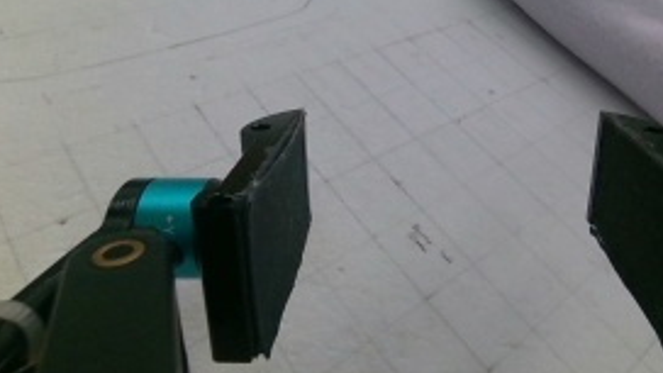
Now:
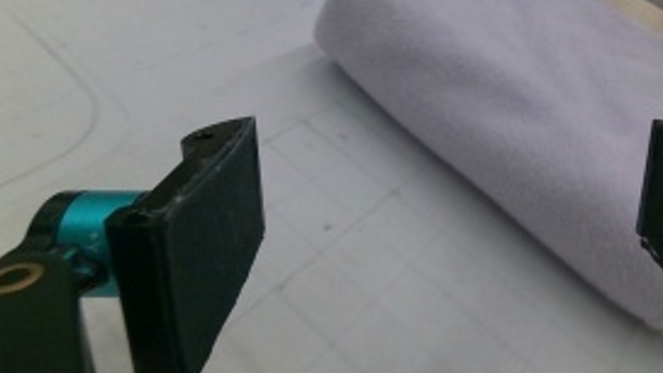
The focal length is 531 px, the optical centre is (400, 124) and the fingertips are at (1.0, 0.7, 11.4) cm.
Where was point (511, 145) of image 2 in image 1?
[652, 41]
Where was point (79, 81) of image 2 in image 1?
out of view
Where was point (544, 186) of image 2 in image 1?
out of view
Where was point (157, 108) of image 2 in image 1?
out of view
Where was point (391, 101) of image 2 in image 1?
[544, 8]
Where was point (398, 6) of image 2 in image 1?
out of view
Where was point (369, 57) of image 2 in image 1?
out of view
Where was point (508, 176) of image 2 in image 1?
[646, 65]
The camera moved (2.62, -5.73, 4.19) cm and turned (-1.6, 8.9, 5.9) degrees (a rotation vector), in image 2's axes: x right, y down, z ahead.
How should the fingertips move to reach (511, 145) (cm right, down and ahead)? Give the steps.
Match in image 1: (652, 41)
Lens distortion: small
With the camera's turn undone = (652, 41) rotated by (1.6, -8.9, -5.9) degrees = (548, 11)
Shift in y = 11 - 145 = -134 px
Pixels from centre = 11 - 124 = -113 px
Depth = (focal length × move down - pixels from centre × move ahead) / shift = (531 × (-5.73) - (-113) × 4.19) / (-134) = (-3042.63 - (-473.47)) / (-134) = -2569.16 / (-134) = 19.2 cm
Right of the camera = (x - centre x) × depth / focal length = (511 - 400) × 19.2 / 531 = 4.0 cm
Down from the camera = (y - centre y) × depth / focal length = (145 - 124) × 19.2 / 531 = 0.8 cm
Offset = (right, down, depth) - fingertips = (4.0, 0.8, 19.2) - (1.0, 0.7, 11.4) = (3.0, 0.1, 7.8) cm
If I closed now, would that point be between the fingertips? no
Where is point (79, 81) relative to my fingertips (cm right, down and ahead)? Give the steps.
Match in image 1: out of view, so can't triangulate
Estimated depth ≈ 19.9 cm
Right of the camera ≈ -12.2 cm
Down from the camera ≈ -1.6 cm
Offset = (right, down, depth) - fingertips = (-12.2, -1.6, 19.9) - (1.0, 0.7, 11.4) = (-13.2, -2.3, 8.5) cm
If I closed now, would that point be between the fingertips? no
